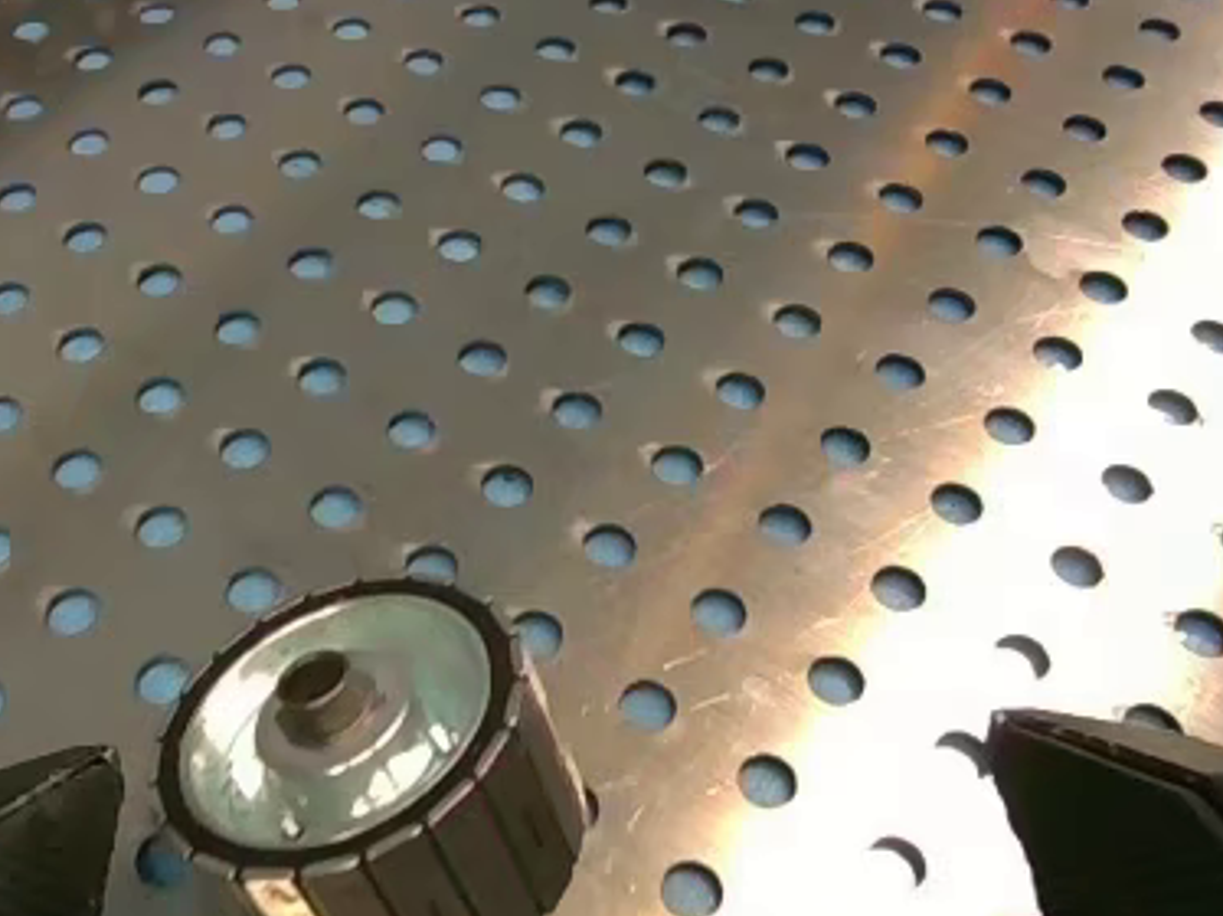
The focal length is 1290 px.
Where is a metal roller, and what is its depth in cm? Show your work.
Position in the image: (367, 767)
Edges: (232, 890), (537, 693)
Apparent size = sqrt((537 - 232)^2 + (890 - 693)^2) = 363 px
Real size: about 3.2 cm
Distance = focal length * real size / apparent size = 1290 * 3.2 / 363 = 11.4 cm
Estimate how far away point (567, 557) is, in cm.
16.6
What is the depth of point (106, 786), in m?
0.11
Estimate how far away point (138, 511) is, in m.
0.17
